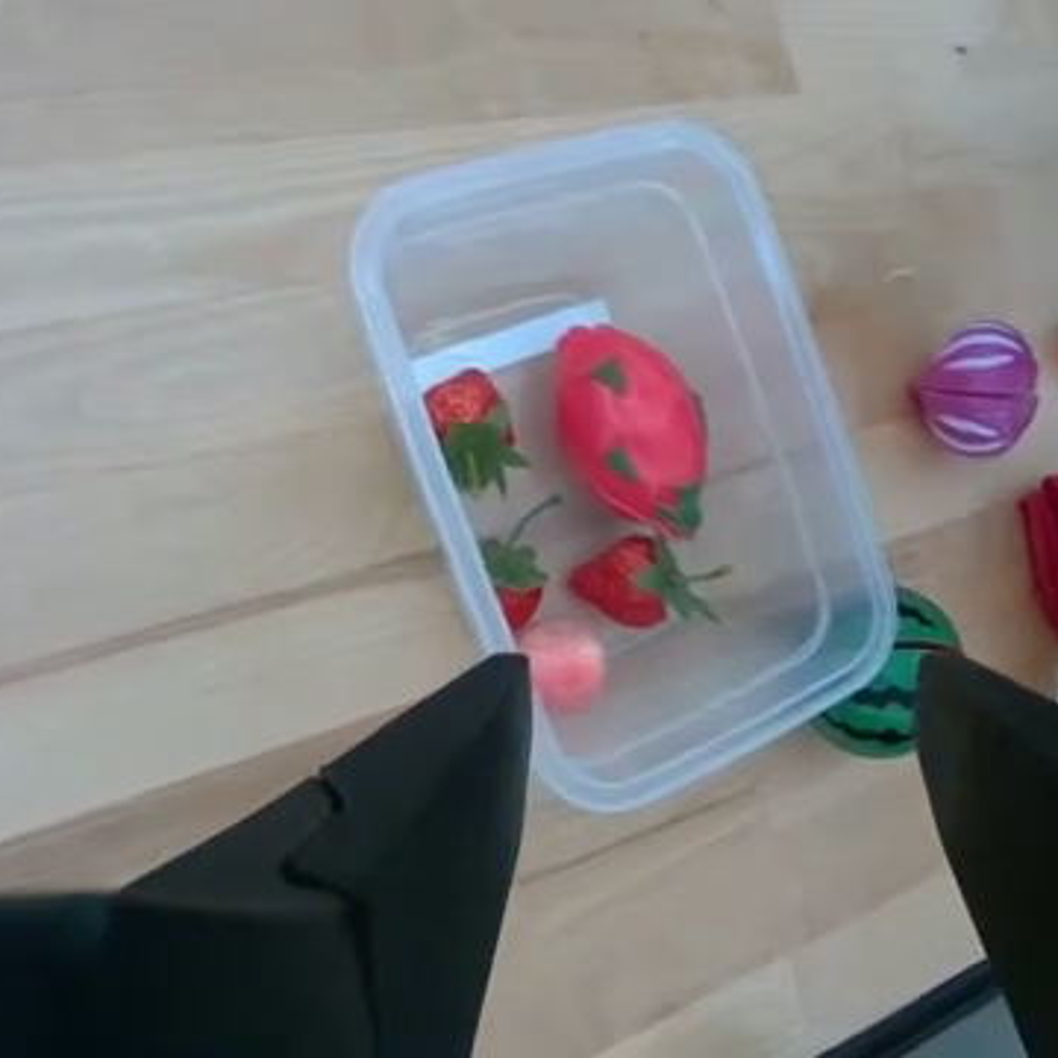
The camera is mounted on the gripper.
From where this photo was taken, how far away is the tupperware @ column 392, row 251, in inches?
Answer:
9.4 inches
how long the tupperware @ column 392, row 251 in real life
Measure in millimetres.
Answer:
174 millimetres
